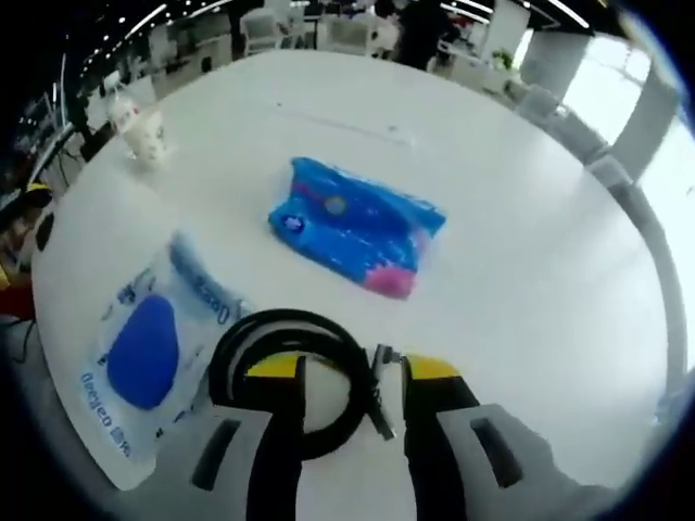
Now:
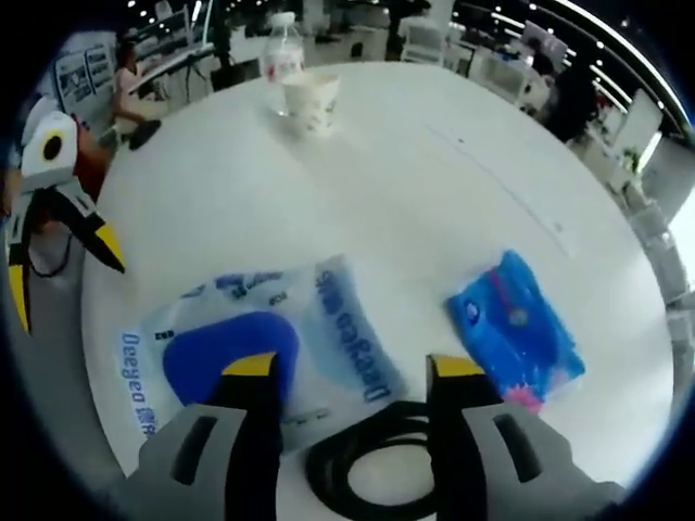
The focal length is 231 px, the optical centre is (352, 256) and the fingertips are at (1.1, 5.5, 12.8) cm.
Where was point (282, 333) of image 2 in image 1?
[162, 307]
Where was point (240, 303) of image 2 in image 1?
[134, 303]
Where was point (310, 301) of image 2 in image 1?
[169, 273]
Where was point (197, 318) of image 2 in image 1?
[115, 331]
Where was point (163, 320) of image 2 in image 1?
[98, 348]
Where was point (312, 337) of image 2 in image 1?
[178, 297]
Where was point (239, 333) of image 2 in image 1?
[137, 322]
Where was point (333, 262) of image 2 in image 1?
[174, 236]
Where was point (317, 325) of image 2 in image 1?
[178, 287]
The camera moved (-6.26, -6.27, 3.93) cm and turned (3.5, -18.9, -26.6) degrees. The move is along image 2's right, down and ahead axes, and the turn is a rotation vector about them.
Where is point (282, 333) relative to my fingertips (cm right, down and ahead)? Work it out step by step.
Match in image 1: (162, 307)
Lens distortion: too large to triangulate
Depth ≈ 13.6 cm
Right of the camera ≈ -4.4 cm
Down from the camera ≈ 4.9 cm
Offset = (right, down, depth) - fingertips = (-4.4, 4.9, 13.6) - (1.1, 5.5, 12.8) = (-5.5, -0.6, 0.8) cm
Between the fingers? no
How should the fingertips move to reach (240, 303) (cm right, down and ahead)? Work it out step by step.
Match in image 1: (134, 303)
Lens distortion: too large to triangulate
Depth ≈ 15.0 cm
Right of the camera ≈ -8.0 cm
Down from the camera ≈ 3.4 cm
Offset = (right, down, depth) - fingertips = (-8.0, 3.4, 15.0) - (1.1, 5.5, 12.8) = (-9.1, -2.1, 2.2) cm
Between the fingers? no
